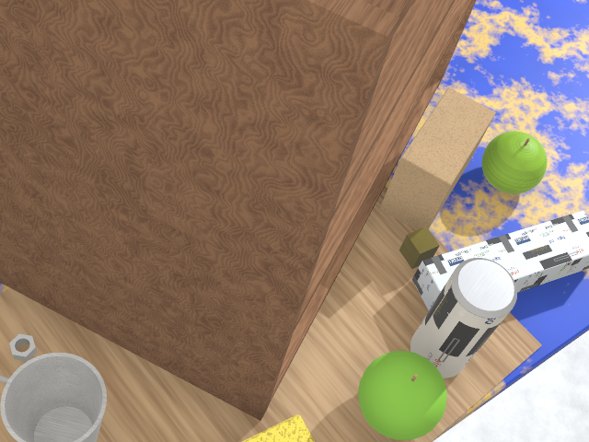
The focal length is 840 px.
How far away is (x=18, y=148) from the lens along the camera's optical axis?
1.765 ft

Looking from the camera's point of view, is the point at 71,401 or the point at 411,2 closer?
the point at 411,2

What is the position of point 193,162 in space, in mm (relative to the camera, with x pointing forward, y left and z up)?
(459, 55, 32)

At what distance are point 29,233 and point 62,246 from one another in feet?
0.098

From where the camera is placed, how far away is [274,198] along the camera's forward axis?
17.71 inches

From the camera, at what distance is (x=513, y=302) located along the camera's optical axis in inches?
25.82

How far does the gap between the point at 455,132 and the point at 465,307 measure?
21.0 centimetres

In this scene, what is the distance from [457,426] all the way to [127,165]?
1.374 meters

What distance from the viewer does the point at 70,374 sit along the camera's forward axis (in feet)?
2.139

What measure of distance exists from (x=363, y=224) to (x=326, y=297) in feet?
0.278

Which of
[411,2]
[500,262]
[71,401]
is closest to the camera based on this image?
[411,2]

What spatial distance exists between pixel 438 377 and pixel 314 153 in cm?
34.7

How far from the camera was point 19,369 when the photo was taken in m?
0.622

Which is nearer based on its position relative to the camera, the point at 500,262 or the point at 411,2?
the point at 411,2

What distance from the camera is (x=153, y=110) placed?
439 mm

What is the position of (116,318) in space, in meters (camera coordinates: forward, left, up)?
(0.685, 0.145, -0.079)

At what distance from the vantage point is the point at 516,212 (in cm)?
87.2

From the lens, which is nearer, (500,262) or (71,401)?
(71,401)

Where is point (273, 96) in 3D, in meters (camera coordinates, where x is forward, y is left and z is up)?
(0.387, 0.010, 0.057)

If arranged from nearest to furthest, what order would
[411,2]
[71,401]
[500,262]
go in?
[411,2] < [71,401] < [500,262]

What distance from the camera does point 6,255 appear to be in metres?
0.689

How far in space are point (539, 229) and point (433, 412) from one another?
23.3cm

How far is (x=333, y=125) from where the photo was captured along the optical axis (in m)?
0.384
